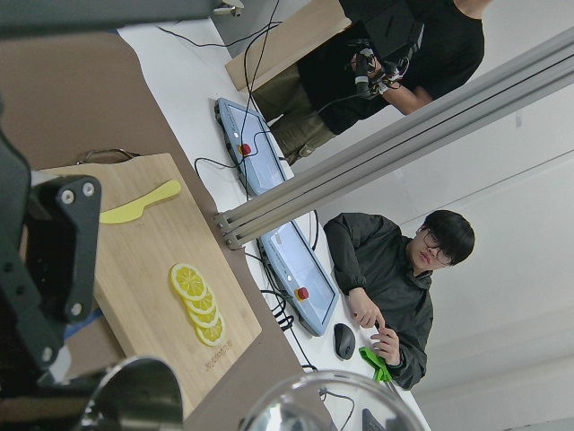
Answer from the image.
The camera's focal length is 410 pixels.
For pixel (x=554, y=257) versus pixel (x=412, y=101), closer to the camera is pixel (x=412, y=101).
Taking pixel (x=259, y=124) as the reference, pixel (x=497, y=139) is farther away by 3.4 feet.
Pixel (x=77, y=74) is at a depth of 2.0 feet.
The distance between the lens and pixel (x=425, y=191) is 8.2 feet.
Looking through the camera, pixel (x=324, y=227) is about 4.8 feet away.
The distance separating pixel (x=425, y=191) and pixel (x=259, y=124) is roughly 5.0 feet.
